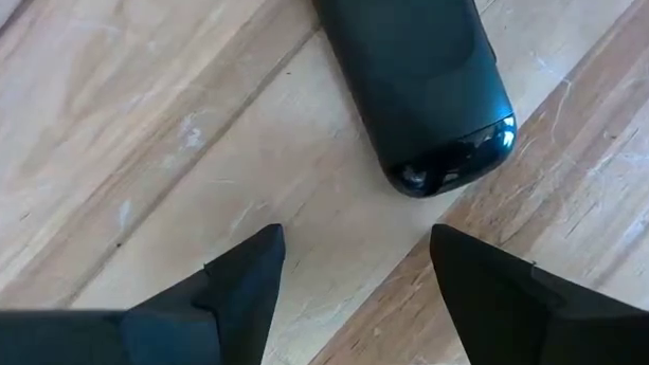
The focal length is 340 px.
Quick one: depth of the point at (608, 195)?
[A] 45.1 cm [B] 23.0 cm [C] 6.0 cm [D] 11.7 cm
Answer:
[D]
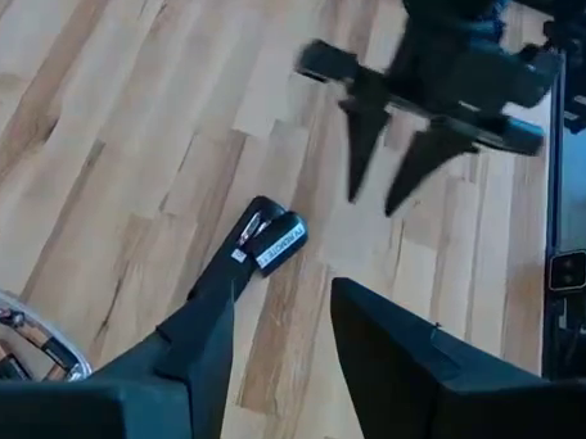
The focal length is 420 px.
Quick one: depth of the point at (361, 116)?
[A] 50.2 cm [B] 30.9 cm [C] 19.0 cm
Answer:
[B]
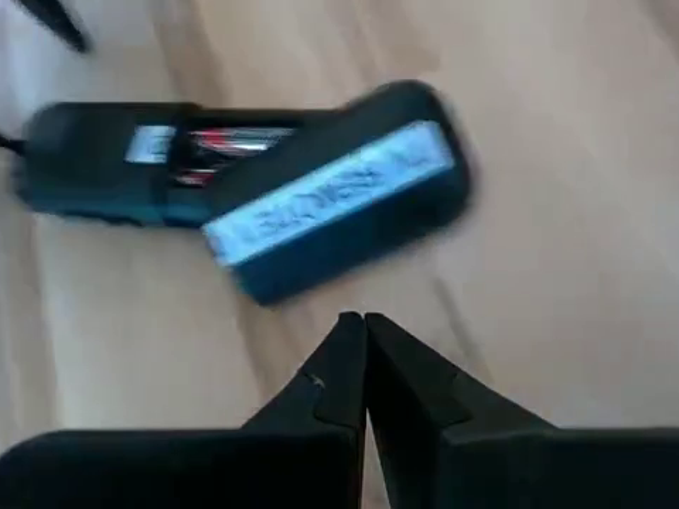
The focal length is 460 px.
Quick one: depth of the point at (369, 276)?
[A] 13.1 cm [B] 8.4 cm
Answer:
[A]
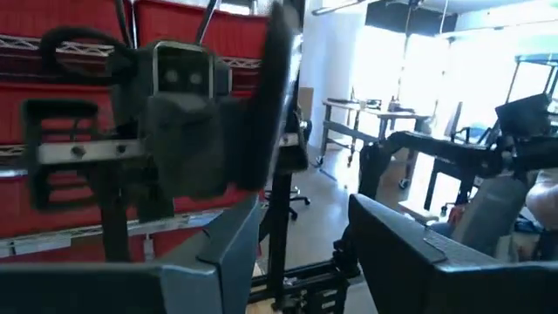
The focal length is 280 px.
Quick one: depth of the point at (3, 129)?
[A] 109.4 cm [B] 70.6 cm
Answer:
[B]
